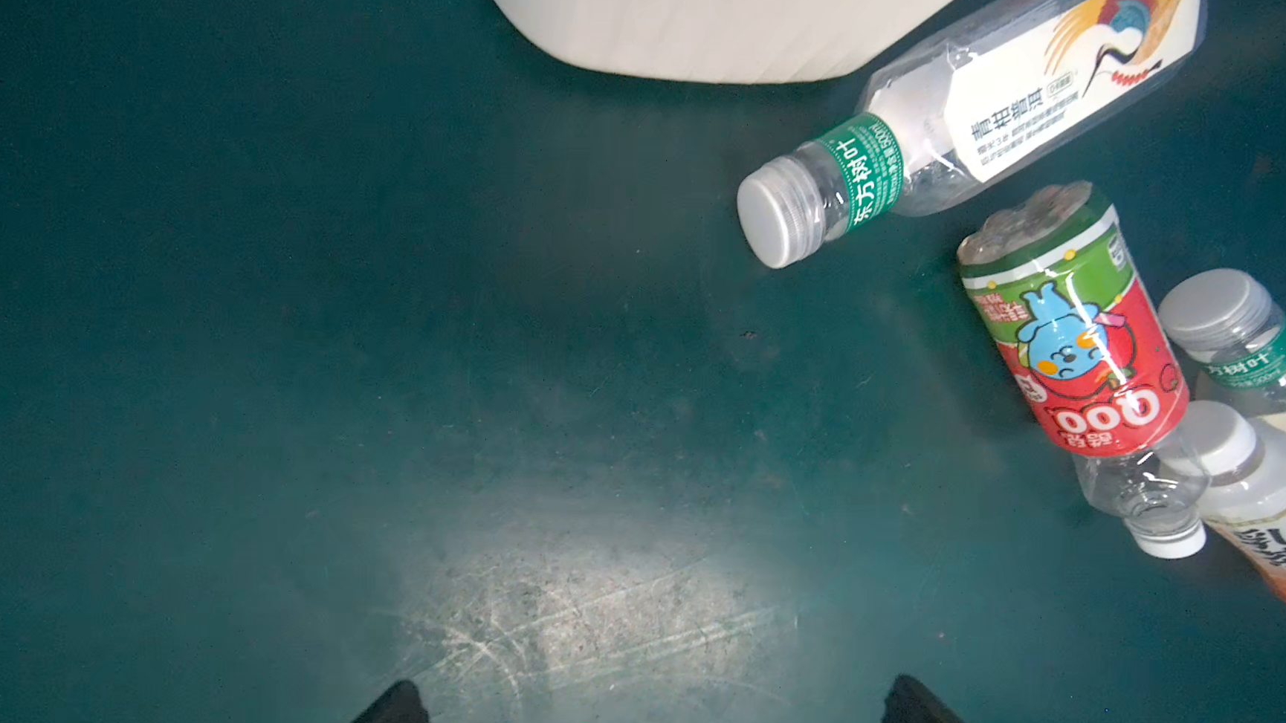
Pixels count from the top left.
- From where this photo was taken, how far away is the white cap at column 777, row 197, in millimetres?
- Approx. 202 millimetres.
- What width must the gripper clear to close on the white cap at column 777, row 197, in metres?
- Approx. 0.035 metres.
